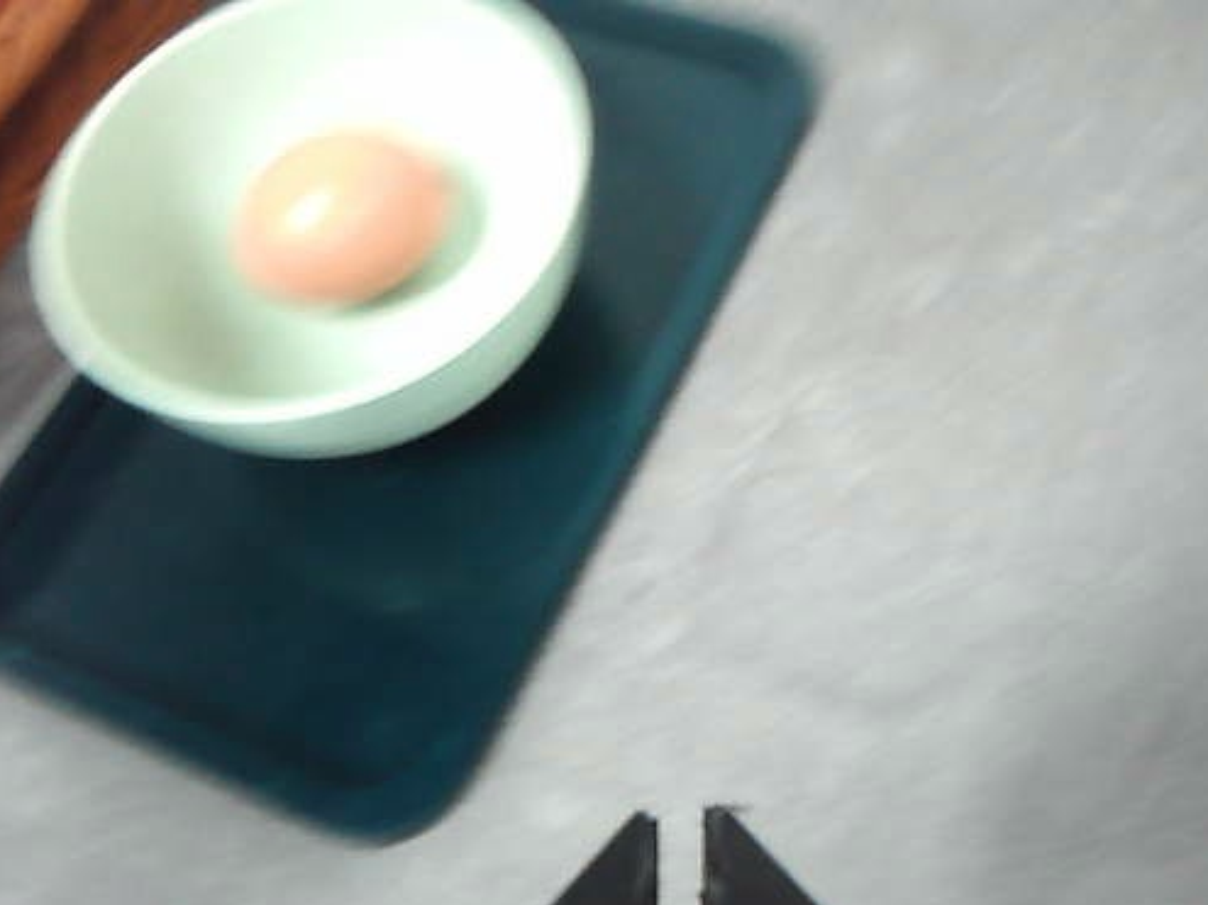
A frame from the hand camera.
(1) The bowl at (150, 311) is the target. Which way does the egg have to move in the image to reach it, right or left?
Solution: Left.
(2) In screen terms, is the egg up or down from the tray at (323, 628)?
Solution: Up.
(3) To reach the bowl at (150, 311), which vertical direction in the picture must the tray at (323, 628) travel?
Solution: Up.
(4) Is the egg less broad than 14 centimetres? Answer yes or no.
Solution: Yes.
